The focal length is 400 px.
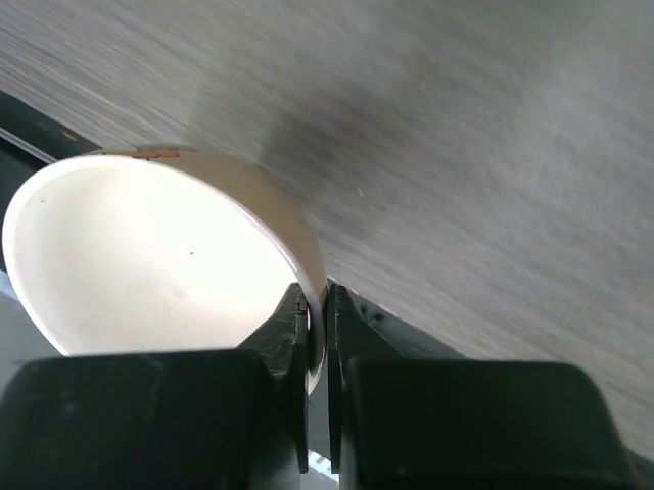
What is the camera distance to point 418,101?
18.6cm

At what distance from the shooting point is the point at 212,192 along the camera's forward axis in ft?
0.35

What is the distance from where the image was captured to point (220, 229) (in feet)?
0.56

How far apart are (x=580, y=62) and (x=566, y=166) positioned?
0.145 feet

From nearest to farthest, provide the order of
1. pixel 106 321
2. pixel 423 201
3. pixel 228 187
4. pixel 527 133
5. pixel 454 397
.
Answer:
pixel 454 397, pixel 228 187, pixel 106 321, pixel 527 133, pixel 423 201

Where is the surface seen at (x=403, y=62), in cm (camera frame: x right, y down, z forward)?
(3.4, -8.2, 18.1)

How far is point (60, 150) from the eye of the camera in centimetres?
26.7

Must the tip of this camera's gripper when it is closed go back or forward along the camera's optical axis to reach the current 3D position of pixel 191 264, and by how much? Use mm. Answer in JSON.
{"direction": "forward", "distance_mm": 28}

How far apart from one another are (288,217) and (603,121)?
147 millimetres

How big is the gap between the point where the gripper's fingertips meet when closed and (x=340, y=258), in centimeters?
8.7

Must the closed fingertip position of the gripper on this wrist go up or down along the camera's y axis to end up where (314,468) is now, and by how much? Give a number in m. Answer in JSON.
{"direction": "down", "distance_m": 0.166}

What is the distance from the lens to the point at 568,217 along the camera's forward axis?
19.4cm

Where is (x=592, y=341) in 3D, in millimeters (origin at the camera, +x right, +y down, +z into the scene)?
(147, 54, 220)

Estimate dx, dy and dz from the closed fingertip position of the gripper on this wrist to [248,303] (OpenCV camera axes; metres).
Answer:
(-0.033, 0.008, 0.028)

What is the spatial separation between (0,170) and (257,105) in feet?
0.64

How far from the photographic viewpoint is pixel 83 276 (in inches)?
6.03

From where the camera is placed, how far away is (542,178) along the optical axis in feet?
0.62

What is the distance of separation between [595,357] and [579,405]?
0.24m

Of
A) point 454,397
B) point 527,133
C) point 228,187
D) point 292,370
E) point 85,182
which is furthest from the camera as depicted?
point 527,133

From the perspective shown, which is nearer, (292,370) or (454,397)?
(454,397)

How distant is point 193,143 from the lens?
0.22 metres

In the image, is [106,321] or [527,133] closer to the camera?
[106,321]

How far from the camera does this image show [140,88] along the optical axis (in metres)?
0.22

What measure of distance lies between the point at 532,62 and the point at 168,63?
0.18 meters

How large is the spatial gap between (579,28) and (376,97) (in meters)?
0.09

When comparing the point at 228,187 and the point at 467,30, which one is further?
the point at 467,30

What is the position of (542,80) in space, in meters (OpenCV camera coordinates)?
(0.092, -0.071, 0.170)
